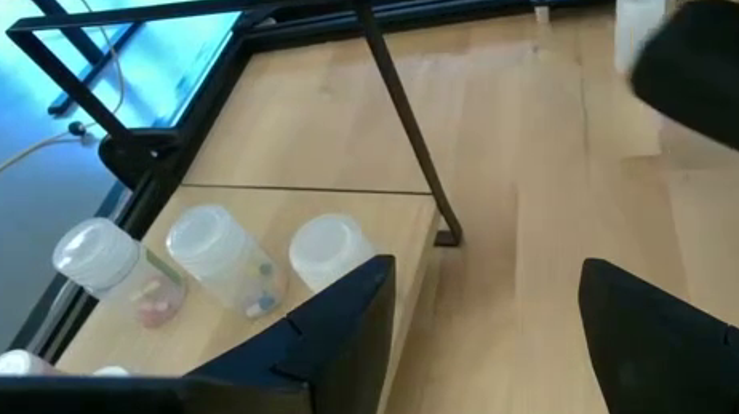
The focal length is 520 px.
Judging from the image, the white bottle at column 103, row 258 is about 67 mm long.
To fit around the white bottle at column 103, row 258, the fingers should spread 34 mm.
The white bottle at column 103, row 258 is at a depth of 256 mm.
